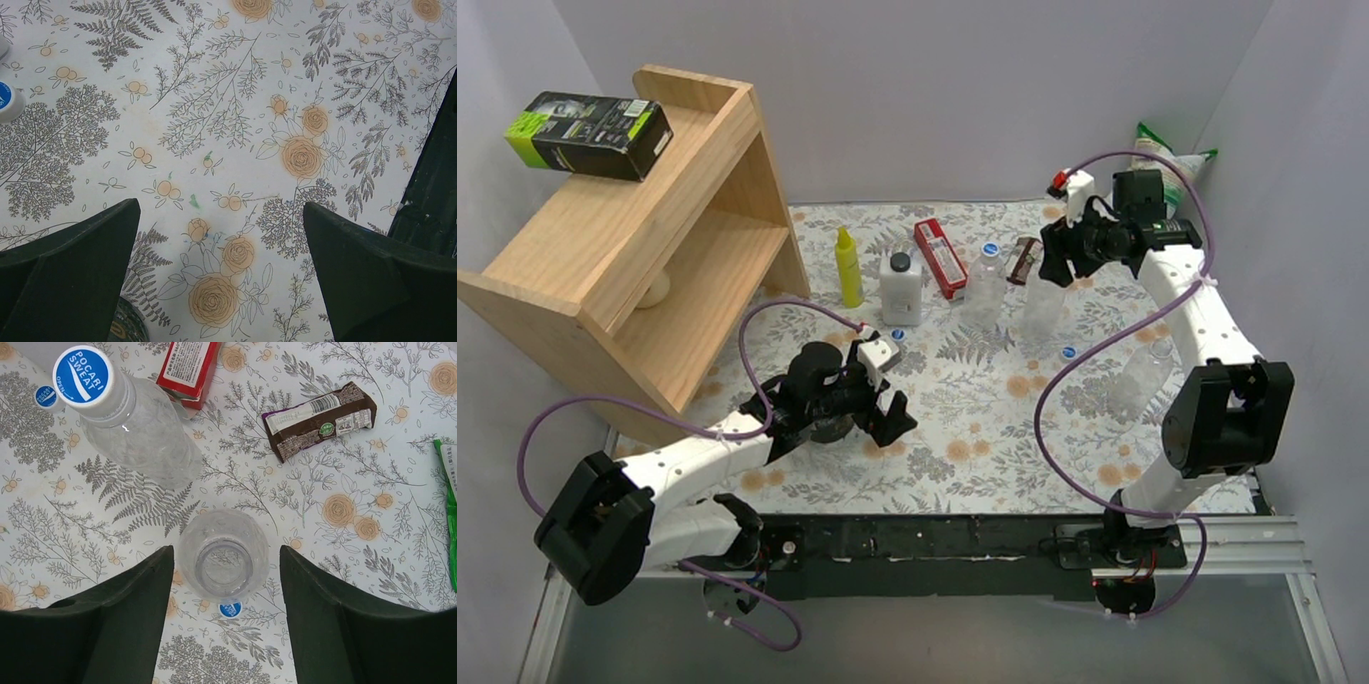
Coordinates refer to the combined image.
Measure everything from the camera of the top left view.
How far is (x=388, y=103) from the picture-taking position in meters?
0.29

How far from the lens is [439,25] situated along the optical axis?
1.079ft

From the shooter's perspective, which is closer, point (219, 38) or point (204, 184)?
point (204, 184)

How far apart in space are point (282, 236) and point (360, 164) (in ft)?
0.35

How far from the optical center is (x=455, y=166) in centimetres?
29.5

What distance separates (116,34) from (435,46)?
35.1 cm

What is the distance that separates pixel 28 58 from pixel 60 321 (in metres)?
0.24

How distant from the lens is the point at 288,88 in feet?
0.90

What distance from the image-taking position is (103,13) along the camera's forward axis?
0.26 meters

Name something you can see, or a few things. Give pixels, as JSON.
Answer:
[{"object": "blue cap", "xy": [4, 99]}]

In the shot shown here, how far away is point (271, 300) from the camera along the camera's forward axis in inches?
9.05

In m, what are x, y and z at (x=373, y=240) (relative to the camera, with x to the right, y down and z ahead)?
(0.049, 0.022, 0.090)

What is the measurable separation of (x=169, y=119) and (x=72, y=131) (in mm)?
80

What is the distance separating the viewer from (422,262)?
0.227 ft

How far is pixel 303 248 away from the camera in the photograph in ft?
0.80

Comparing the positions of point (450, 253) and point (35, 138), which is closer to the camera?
point (35, 138)

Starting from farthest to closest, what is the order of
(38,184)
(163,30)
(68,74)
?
(163,30) → (68,74) → (38,184)

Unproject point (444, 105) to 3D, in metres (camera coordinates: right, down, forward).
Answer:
(0.247, -0.077, 0.309)
